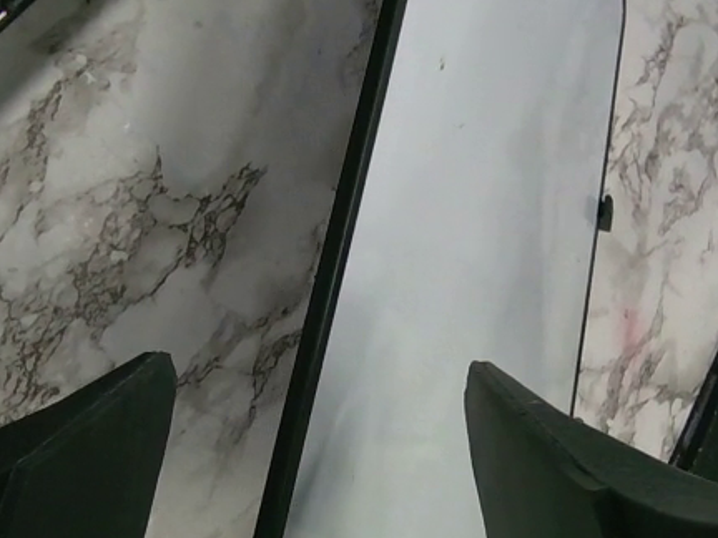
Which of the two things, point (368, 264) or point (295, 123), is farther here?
point (295, 123)

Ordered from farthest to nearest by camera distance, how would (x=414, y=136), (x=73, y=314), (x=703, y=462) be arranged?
(x=703, y=462) → (x=73, y=314) → (x=414, y=136)

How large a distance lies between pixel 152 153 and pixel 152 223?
35mm

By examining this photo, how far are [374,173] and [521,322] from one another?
0.152 metres

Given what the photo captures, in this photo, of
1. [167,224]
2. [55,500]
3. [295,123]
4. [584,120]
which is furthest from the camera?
[584,120]

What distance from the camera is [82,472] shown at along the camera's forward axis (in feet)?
0.329

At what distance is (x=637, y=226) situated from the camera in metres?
0.515

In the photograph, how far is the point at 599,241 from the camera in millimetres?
490

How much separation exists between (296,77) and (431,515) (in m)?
0.250

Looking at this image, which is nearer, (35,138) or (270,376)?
(35,138)

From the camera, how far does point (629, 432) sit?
48.3cm

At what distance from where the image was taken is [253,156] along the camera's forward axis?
1.148 ft

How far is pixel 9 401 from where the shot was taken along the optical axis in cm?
27.4

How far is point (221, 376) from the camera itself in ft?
1.069

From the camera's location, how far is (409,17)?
0.190 m

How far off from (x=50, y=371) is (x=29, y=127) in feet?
0.365

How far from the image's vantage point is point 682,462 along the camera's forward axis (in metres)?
0.512

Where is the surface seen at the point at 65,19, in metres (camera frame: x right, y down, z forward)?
(-0.139, -0.118, 0.307)

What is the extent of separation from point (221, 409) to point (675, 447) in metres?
0.375

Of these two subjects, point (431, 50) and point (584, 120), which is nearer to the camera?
point (431, 50)

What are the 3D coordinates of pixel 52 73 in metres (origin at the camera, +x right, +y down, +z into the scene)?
(-0.143, -0.091, 0.301)

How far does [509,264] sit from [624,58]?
0.334 m

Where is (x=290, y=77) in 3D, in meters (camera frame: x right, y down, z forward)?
(-0.039, -0.107, 0.367)
